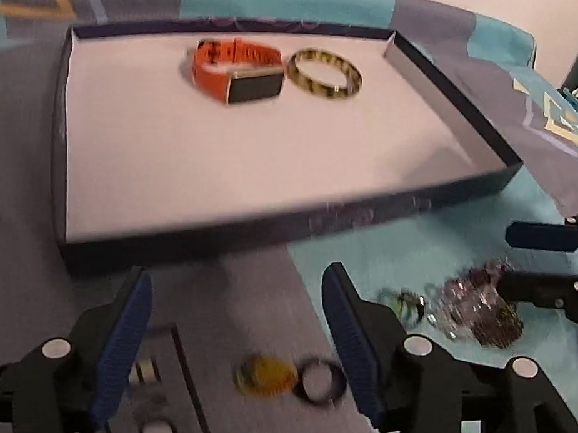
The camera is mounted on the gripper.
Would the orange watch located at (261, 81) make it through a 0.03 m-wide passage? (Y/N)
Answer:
N
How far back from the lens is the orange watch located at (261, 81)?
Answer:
0.248 m
